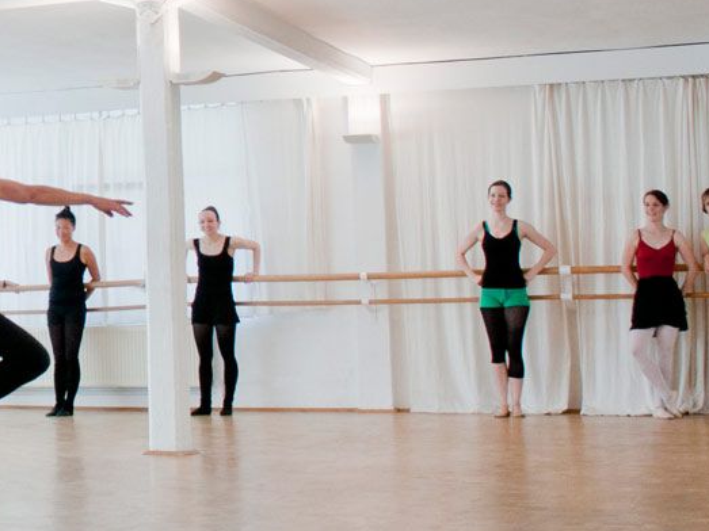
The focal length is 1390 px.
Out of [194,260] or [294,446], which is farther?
[194,260]

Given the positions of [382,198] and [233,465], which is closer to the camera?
[233,465]

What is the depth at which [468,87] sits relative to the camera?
1028 cm

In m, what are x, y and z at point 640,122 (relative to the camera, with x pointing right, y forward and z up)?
(2.01, 9.98, 1.01)

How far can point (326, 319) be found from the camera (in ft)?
34.6

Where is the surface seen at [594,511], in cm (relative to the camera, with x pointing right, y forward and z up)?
(86, 505, -89)

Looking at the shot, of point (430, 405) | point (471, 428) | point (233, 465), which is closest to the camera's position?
point (233, 465)

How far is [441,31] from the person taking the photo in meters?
9.22

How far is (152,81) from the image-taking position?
23.5 feet

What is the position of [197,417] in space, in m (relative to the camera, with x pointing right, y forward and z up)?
(-1.11, 9.74, -1.08)

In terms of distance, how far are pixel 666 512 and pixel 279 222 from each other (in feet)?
19.4

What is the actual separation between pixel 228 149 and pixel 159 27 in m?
3.60

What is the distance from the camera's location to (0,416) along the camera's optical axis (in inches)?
401

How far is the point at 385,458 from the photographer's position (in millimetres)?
6969

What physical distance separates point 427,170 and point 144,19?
145 inches

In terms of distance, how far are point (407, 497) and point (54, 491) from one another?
154 centimetres

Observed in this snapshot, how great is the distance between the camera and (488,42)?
9.65 metres

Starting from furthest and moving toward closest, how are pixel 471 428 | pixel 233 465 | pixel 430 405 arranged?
pixel 430 405
pixel 471 428
pixel 233 465

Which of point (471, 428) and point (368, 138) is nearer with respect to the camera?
point (471, 428)

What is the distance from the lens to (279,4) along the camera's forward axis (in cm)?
819

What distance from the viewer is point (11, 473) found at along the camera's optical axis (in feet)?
21.5

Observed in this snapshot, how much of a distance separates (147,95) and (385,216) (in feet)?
11.5

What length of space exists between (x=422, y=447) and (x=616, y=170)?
3369 mm
